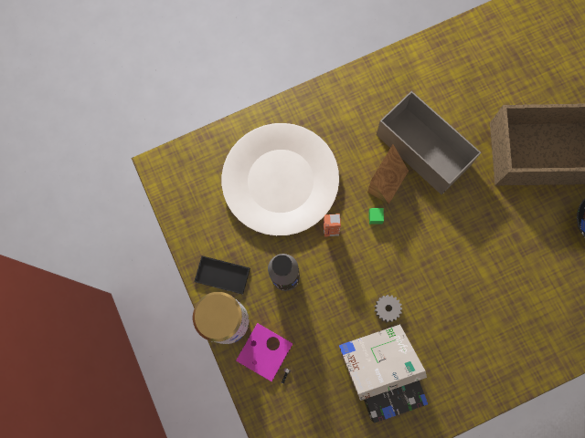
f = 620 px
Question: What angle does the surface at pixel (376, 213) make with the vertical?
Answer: 90 deg

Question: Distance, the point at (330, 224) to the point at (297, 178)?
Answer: 0.136 meters

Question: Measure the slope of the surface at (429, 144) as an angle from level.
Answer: 0 deg

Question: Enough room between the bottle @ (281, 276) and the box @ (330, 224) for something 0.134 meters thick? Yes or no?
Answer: no

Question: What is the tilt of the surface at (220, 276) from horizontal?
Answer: 0 deg

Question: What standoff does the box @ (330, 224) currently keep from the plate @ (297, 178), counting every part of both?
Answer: 0.008 meters

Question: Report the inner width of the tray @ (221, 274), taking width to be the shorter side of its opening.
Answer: 0.042 meters

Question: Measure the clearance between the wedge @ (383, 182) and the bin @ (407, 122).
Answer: 0.008 meters

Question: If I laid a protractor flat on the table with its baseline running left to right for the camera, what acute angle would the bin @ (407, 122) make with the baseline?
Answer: 46 deg

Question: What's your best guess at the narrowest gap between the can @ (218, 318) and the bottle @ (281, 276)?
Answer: 0.061 meters

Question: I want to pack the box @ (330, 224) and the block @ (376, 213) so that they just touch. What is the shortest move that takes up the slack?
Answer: 0.053 meters

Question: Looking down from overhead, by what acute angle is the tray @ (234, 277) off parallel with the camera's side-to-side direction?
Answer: 14 deg

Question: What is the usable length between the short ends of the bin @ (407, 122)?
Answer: 0.151 meters

